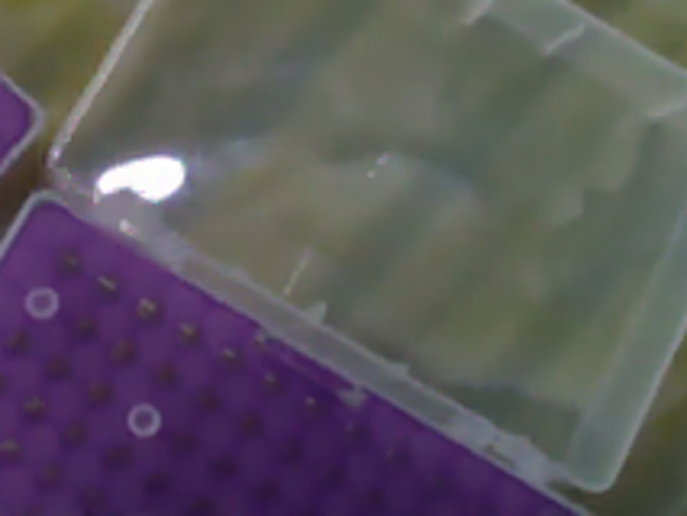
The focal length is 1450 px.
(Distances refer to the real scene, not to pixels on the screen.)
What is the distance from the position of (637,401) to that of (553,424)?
0.063 ft

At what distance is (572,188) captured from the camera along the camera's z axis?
1.080 ft

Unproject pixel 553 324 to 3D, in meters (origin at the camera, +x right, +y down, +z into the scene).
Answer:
(0.045, 0.014, 0.330)

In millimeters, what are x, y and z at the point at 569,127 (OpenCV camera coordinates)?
(49, -29, 329)

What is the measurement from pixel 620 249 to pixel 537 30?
2.02 inches

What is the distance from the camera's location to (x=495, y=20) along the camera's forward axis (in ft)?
1.06

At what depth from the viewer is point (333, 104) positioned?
0.32 meters

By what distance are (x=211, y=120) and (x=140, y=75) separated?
0.02 metres

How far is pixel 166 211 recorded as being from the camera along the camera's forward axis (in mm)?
313

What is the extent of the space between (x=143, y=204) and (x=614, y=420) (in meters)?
0.11

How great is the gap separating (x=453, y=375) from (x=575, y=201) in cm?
4.7

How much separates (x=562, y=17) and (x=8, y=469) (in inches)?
6.16

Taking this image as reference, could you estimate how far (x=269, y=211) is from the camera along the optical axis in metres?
0.32

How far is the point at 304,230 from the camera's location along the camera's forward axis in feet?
1.04

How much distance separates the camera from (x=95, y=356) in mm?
266

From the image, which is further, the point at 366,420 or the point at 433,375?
the point at 433,375

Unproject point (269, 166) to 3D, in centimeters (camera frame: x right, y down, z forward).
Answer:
(-1.6, -2.0, 31.7)

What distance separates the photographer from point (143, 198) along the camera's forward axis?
1.024 ft

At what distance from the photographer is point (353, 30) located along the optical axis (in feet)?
1.05

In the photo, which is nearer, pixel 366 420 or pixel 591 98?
pixel 366 420
